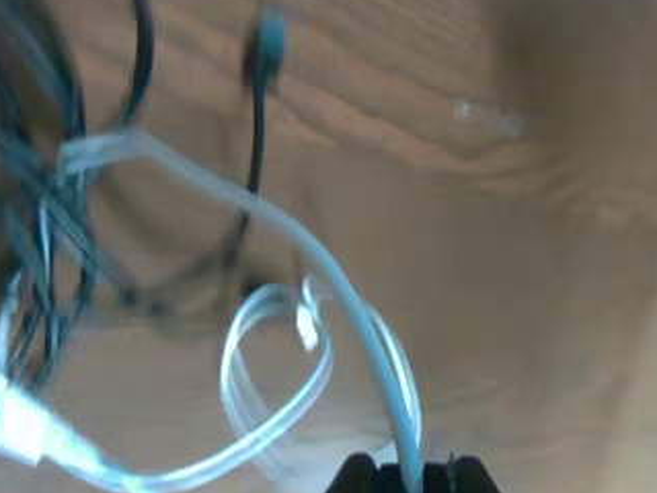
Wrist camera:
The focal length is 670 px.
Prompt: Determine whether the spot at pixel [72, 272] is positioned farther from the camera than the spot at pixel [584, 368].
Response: No

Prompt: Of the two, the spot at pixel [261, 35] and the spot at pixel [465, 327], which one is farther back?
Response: It would be the spot at pixel [465, 327].

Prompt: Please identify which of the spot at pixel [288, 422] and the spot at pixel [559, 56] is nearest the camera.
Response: Closer: the spot at pixel [288, 422]

